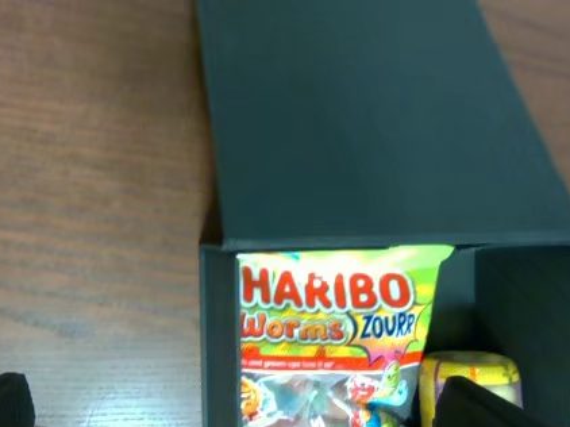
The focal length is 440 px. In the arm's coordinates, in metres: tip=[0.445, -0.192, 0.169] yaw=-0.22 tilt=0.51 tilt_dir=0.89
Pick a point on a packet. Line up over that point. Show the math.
Packet: at (337, 304)
Spot straight below the gripper: (158, 297)
Gap right in the picture ≈ 0.105 m
Gap up in the picture ≈ -0.003 m
Picture right, in the arm's axes = (cos(yaw), sin(yaw)) = (cos(-0.22), sin(-0.22)) = (0.976, -0.218)
Picture up, in the arm's axes = (-sin(yaw), cos(yaw)) = (0.218, 0.976)
Move = gap right × picture right + gap up × picture up = 0.105 × (0.976, -0.218) + (-0.003) × (0.218, 0.976) = (0.102, -0.026) m
New position = tip + move = (0.445, -0.192) + (0.102, -0.026) = (0.547, -0.218) m
Length of the move = √(0.102² + (-0.026)²) = 0.105 m
Lined up before moving (within 0.02 m)? 0.105 ≥ 0.02, so no
